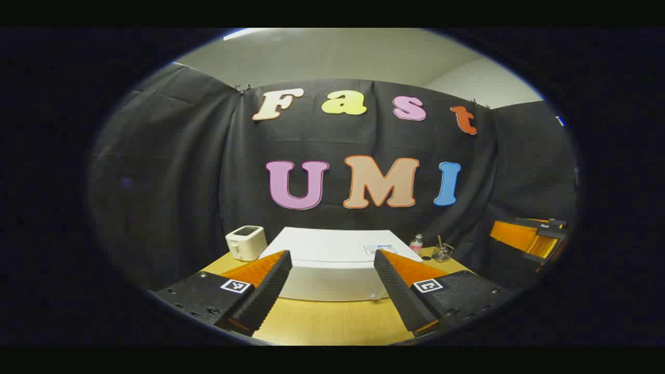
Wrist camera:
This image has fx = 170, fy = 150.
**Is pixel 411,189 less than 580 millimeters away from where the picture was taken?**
No

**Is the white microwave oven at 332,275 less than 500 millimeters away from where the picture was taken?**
Yes

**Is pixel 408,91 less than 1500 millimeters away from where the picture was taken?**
Yes

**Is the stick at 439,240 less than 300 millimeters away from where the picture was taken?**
No

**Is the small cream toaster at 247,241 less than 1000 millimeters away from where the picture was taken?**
Yes

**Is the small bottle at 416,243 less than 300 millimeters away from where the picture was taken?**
No

